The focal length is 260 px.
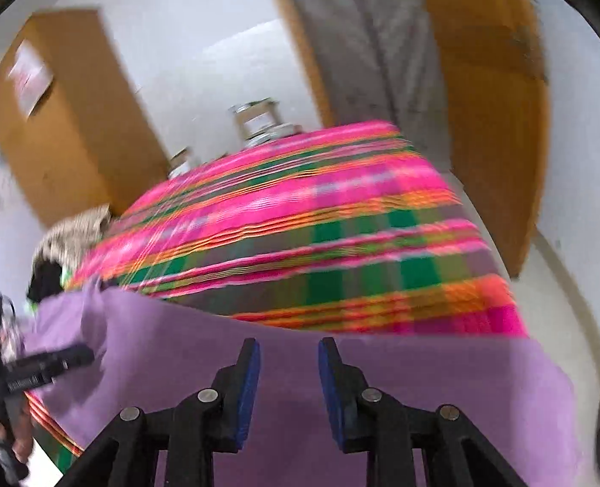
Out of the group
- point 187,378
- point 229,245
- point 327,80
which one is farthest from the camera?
point 327,80

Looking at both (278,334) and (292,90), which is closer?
(278,334)

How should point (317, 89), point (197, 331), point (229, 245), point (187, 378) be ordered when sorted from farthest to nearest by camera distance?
point (317, 89) → point (229, 245) → point (197, 331) → point (187, 378)

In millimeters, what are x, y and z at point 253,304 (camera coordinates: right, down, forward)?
(-40, 53, 221)

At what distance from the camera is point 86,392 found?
0.545 ft

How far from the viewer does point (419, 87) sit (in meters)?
1.32

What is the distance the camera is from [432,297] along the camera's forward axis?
0.17m

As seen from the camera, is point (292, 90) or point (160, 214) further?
point (292, 90)

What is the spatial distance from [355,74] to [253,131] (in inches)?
29.59

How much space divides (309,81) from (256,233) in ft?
3.95

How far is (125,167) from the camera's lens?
43.08 inches

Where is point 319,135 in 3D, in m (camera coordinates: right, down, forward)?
(0.047, -0.252, 0.572)

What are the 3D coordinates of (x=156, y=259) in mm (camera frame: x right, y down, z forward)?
(-214, 19, 349)

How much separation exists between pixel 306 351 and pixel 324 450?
2.52 inches

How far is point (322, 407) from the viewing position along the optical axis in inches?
4.92

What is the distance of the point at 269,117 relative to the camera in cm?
119.6

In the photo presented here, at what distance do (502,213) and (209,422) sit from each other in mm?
1258

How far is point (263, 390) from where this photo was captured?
140mm

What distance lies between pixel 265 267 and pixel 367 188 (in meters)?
0.16

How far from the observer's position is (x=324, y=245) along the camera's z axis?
255 mm

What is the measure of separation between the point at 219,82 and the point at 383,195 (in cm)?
133.4

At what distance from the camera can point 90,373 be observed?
0.18m
